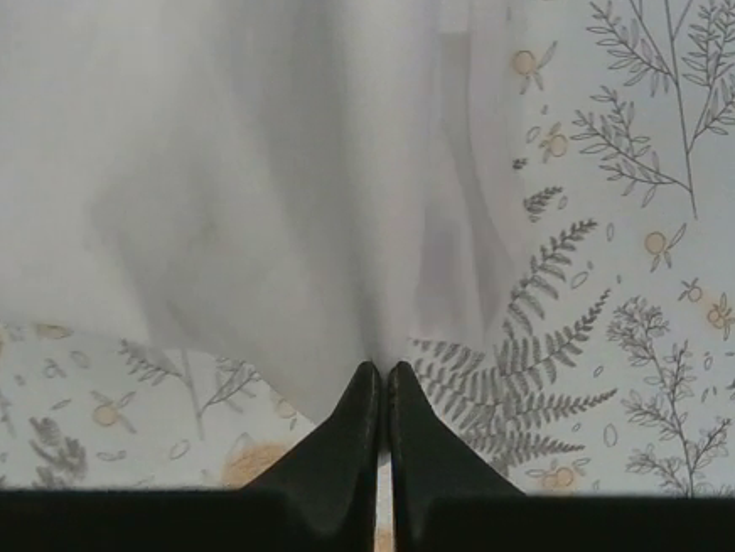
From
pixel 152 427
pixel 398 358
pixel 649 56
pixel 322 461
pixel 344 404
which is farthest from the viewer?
pixel 152 427

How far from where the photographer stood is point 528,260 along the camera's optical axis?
0.263m

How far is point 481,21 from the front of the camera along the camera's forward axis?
9.70 inches

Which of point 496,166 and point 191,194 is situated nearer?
point 191,194

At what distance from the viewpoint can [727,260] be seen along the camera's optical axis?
0.261 metres

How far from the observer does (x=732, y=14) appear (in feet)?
0.800

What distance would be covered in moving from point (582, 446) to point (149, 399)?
18.3 centimetres

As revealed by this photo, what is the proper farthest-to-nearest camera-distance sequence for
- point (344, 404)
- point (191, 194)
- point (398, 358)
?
point (191, 194), point (398, 358), point (344, 404)

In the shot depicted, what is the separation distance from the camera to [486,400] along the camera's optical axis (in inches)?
10.77

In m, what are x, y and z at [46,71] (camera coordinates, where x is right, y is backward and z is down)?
(-0.102, -0.215, -0.065)

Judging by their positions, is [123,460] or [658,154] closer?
[658,154]

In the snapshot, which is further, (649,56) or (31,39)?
(649,56)

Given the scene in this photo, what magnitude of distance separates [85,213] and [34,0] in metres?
0.070

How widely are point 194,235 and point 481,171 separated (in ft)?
0.369

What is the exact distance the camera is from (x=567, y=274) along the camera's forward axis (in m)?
0.263

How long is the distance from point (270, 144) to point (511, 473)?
0.175 metres

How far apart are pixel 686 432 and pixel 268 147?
0.211 metres

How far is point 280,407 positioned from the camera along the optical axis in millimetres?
275

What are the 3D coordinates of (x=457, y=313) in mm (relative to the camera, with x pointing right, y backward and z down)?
(37, -267, 15)

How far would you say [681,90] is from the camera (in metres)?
0.249

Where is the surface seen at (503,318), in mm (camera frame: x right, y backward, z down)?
(55, -267, 17)

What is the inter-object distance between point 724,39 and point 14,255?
26.6 centimetres

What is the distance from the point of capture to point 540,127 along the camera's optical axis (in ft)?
0.830
